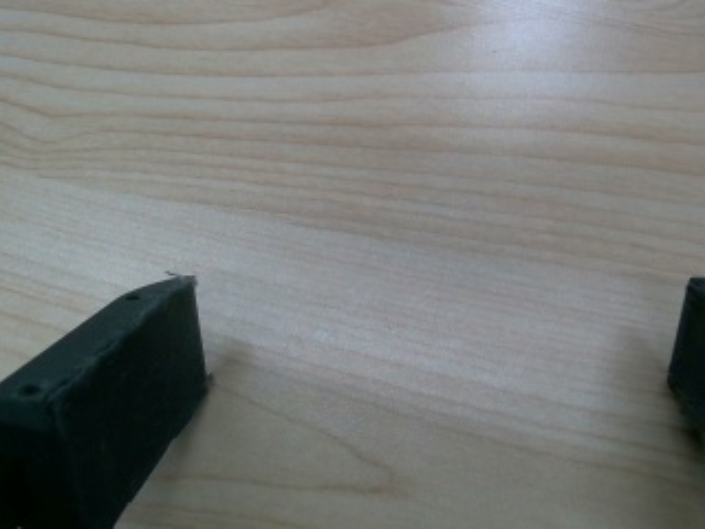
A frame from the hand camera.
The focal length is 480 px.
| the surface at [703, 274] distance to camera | 0.100 metres |
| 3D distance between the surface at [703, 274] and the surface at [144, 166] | 0.138 metres |
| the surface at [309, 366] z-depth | 0.101 metres |
